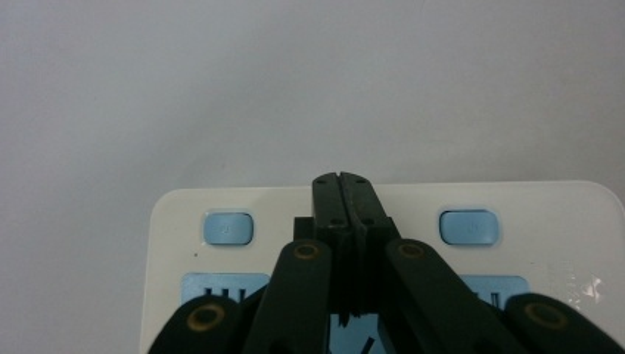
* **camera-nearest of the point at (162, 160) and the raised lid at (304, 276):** Raised lid not found.
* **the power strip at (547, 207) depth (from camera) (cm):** 10.9
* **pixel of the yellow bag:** Can't see any yellow bag.
